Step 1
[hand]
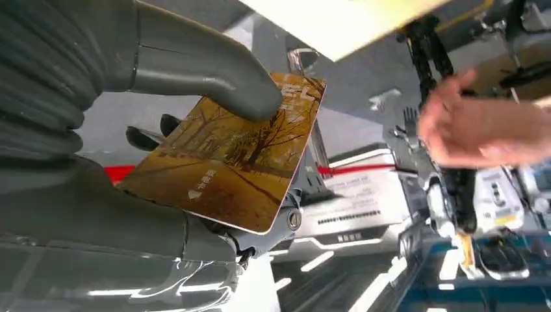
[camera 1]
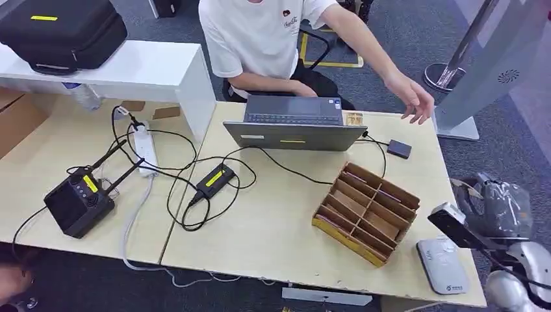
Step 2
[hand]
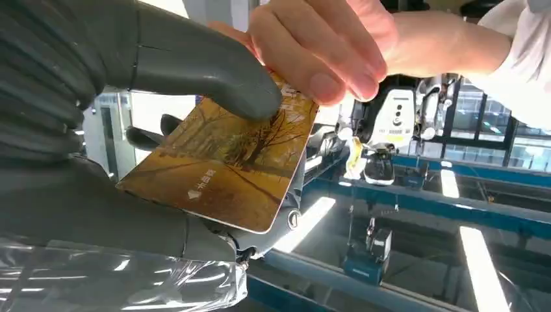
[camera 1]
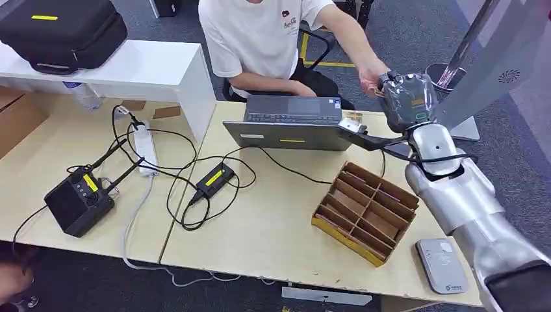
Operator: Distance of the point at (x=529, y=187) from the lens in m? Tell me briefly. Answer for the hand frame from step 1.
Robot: 1.70 metres or so.
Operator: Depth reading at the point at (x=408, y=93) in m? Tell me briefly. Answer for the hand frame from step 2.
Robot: Close to 1.72 metres.
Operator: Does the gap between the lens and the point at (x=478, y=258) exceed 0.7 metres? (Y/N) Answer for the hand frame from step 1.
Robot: Y
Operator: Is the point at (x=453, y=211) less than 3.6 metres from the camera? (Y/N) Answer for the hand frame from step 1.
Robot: Y
